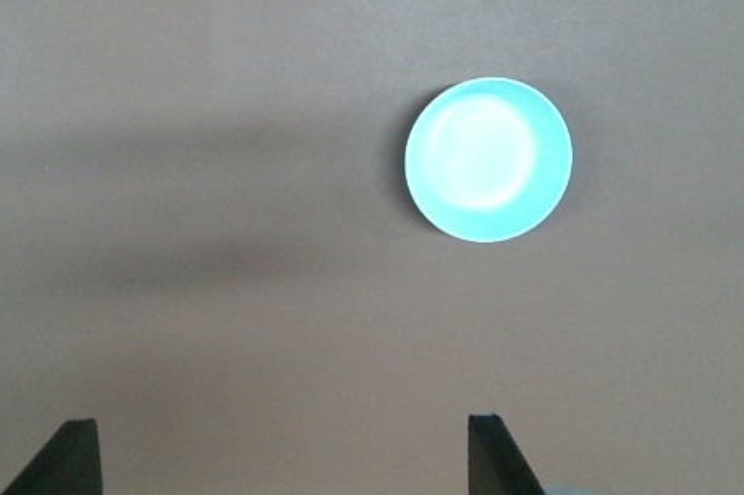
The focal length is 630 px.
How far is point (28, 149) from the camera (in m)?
0.502
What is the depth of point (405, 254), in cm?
50.8
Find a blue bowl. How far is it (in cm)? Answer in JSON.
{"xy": [489, 152], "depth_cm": 48.7}
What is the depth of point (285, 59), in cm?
48.2
